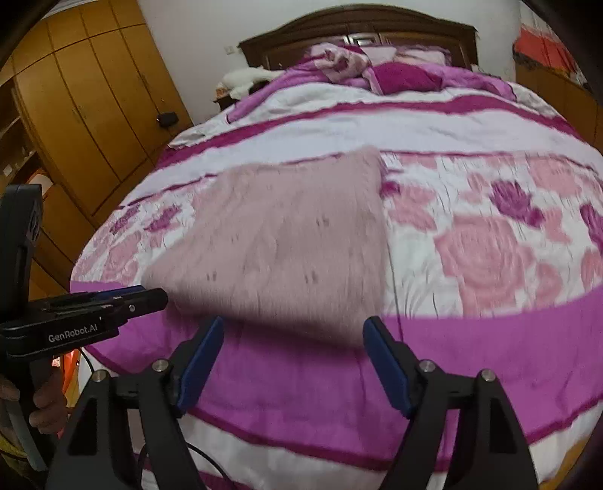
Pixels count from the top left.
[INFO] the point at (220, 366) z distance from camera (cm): 20.2
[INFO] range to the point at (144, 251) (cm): 33.3
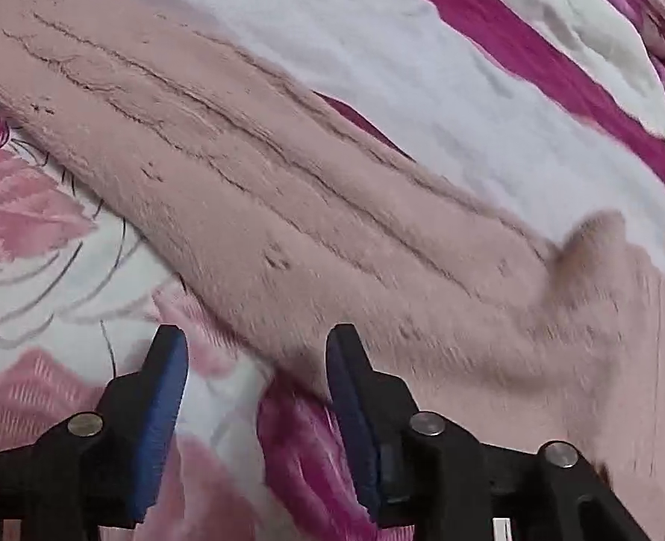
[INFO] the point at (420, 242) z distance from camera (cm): 18.1
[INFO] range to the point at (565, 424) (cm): 16.9
